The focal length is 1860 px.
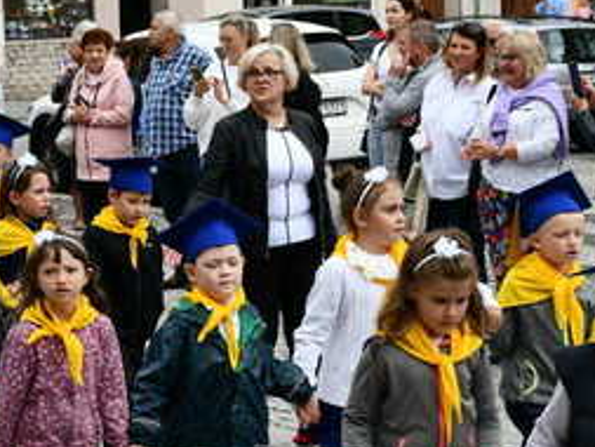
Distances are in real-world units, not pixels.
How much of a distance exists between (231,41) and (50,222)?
12.6 feet

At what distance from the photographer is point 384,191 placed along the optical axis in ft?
24.3

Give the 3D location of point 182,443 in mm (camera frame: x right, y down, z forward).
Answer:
(-410, 782, 6599)

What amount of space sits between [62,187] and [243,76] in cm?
896

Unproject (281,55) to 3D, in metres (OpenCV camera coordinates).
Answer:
(-0.08, -0.83, 9.20)

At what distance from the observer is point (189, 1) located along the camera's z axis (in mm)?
36843

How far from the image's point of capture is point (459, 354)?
19.8 ft

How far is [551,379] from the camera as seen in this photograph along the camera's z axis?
720 cm

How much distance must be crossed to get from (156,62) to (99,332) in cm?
669

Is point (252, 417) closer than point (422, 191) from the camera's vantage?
Yes

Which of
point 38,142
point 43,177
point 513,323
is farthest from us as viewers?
point 38,142

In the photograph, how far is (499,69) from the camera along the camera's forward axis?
33.3ft

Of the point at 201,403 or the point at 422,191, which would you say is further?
the point at 422,191

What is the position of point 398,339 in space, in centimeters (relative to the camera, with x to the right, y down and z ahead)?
(32, 37, 598)

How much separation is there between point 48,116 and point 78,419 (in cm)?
1253

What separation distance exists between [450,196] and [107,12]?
85.1ft

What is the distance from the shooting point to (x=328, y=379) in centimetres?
745

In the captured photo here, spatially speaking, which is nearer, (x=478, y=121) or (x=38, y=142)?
(x=478, y=121)

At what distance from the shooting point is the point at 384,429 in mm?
5944

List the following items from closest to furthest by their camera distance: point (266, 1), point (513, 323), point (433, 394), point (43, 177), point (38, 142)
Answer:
point (433, 394), point (513, 323), point (43, 177), point (38, 142), point (266, 1)

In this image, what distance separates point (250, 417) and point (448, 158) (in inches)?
174

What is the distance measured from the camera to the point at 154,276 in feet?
30.7

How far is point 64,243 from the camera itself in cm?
683
